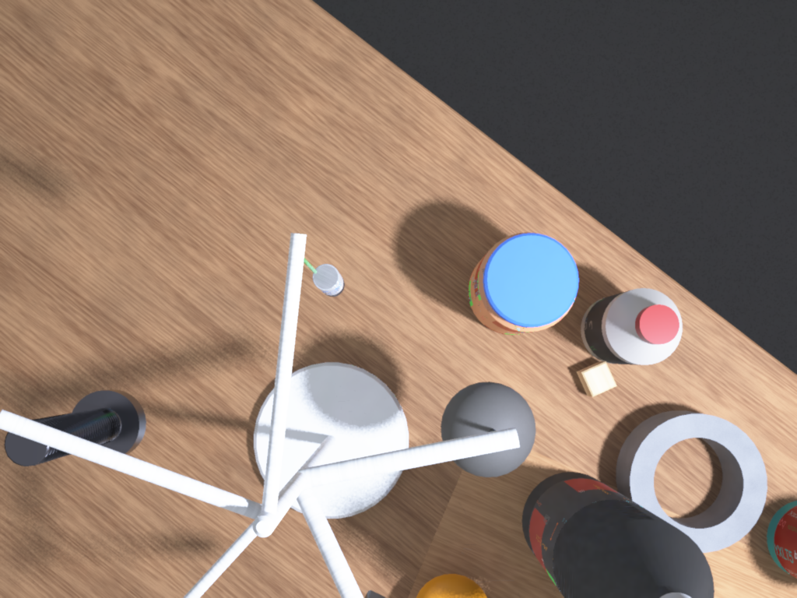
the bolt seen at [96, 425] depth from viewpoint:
437mm.
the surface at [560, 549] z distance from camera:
614mm.
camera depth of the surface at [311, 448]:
776mm.
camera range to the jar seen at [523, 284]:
675mm.
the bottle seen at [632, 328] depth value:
680mm.
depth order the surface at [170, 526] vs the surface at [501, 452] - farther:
The surface at [170, 526].
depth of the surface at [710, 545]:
738mm.
